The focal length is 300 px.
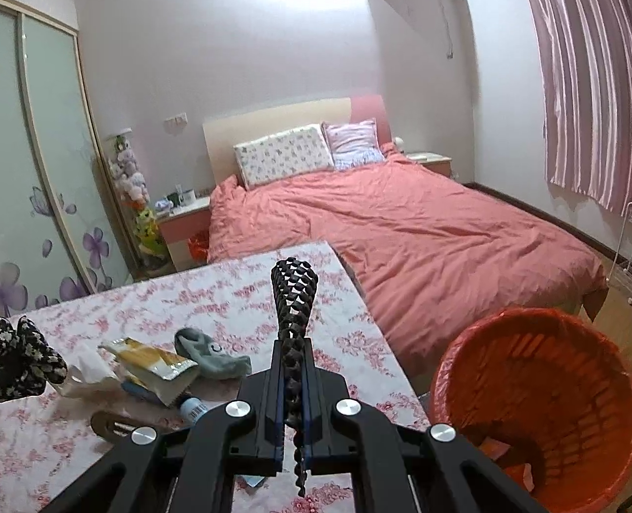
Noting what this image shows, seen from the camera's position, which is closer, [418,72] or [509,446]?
[509,446]

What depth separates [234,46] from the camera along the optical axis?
186.5 cm

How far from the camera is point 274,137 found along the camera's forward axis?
82.01 inches

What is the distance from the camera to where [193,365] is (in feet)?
0.885

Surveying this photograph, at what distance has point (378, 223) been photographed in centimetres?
126.9

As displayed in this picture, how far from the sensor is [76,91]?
149.6cm

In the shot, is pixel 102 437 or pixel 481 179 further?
pixel 481 179

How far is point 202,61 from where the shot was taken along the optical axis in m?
1.855

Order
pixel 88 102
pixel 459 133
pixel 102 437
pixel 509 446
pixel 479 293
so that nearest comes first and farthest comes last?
1. pixel 102 437
2. pixel 509 446
3. pixel 479 293
4. pixel 88 102
5. pixel 459 133

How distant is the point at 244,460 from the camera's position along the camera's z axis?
5.8cm

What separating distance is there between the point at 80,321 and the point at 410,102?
9.202ft

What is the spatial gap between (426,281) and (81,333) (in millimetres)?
829

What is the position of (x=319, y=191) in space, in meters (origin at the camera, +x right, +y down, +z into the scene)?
(0.026, -0.387, 1.781)

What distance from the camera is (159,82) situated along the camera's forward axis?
1.818 meters

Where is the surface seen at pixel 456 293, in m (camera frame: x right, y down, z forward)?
(0.379, 0.095, 0.753)

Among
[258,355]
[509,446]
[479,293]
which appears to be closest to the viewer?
[258,355]

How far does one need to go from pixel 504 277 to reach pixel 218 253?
43.07 inches

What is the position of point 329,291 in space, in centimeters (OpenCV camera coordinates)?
(1.8, 4.7, 41.7)

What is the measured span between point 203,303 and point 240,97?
211.8cm

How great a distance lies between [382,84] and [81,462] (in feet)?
9.242

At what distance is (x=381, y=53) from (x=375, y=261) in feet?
7.109

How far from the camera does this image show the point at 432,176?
1.814 metres

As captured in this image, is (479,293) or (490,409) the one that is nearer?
(490,409)
